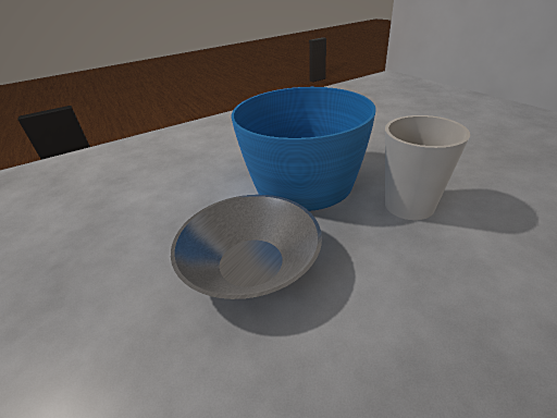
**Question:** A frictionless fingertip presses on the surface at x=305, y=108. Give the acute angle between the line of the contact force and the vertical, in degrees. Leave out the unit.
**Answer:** 82

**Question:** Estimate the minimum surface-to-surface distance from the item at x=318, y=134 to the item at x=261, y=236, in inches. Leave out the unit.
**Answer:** 0.6

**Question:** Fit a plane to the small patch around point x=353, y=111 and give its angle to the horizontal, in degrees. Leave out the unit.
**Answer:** 83

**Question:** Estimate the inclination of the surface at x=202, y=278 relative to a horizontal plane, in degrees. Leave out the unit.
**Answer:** 43

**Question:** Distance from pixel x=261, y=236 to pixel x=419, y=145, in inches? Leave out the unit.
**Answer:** 6.1

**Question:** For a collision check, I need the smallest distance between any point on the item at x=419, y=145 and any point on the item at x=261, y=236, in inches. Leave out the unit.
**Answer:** 3.4

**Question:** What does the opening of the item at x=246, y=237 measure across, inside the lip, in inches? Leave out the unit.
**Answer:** 4.5

